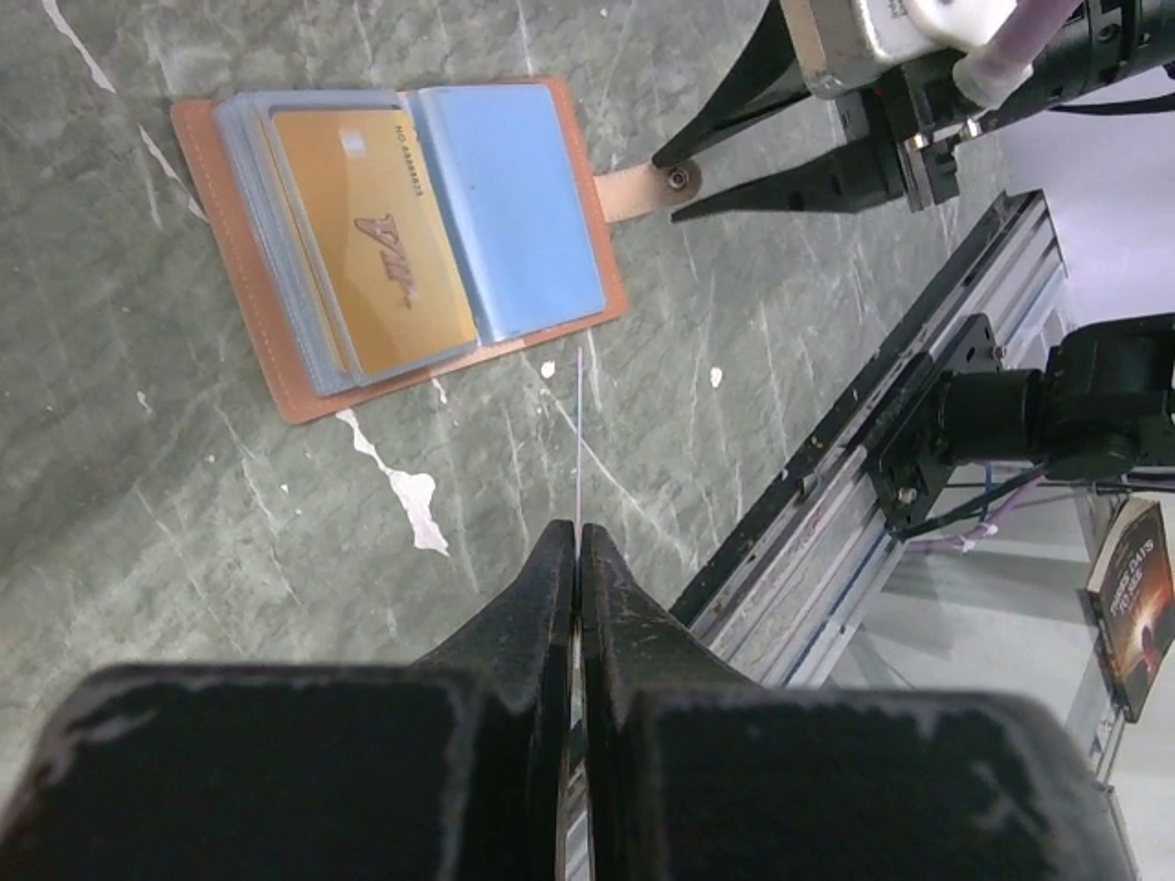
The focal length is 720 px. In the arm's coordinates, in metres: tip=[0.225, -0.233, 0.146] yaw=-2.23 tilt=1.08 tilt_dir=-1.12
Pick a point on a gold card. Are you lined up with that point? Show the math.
Gold card: at (357, 160)
Where the gripper would land if lowered straight down: (351, 511)
Gap right in the picture ≈ -0.008 m
Gap up in the picture ≈ 0.118 m
Picture right, in the arm's axes = (cos(yaw), sin(yaw)) = (cos(-2.23), sin(-2.23)) = (-0.612, -0.790)
Picture up, in the arm's axes = (-sin(yaw), cos(yaw)) = (0.790, -0.612)
Move = gap right × picture right + gap up × picture up = -0.008 × (-0.612, -0.790) + 0.118 × (0.790, -0.612) = (0.098, -0.066) m
New position = tip + move = (0.225, -0.233) + (0.098, -0.066) = (0.323, -0.299) m
Distance to move = √(0.098² + (-0.066)²) = 0.118 m
Lined up (within 0.02 m)? 0.118 ≥ 0.02, so no
